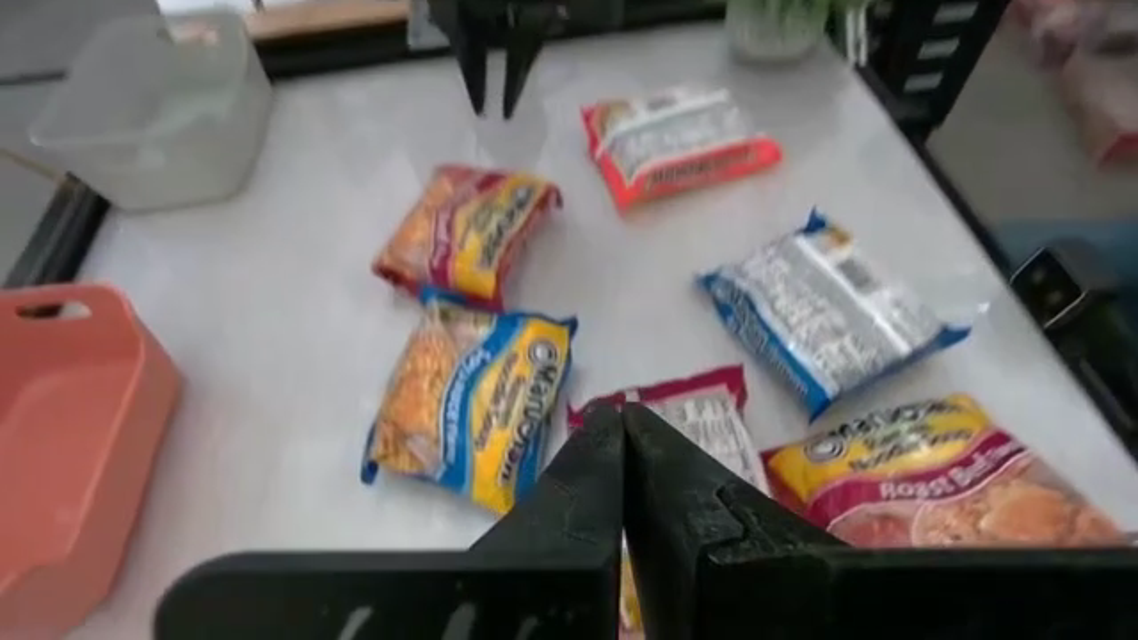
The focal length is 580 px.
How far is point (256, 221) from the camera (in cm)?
49.6
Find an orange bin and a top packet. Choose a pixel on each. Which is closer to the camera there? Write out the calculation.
Orange bin: pixel (89, 374), depth ≈ 41.0 cm
Top packet: pixel (673, 139), depth ≈ 46.7 cm
Comparison: 41.0 < 46.7
Answer: orange bin
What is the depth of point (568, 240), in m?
0.46
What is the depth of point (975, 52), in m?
0.69
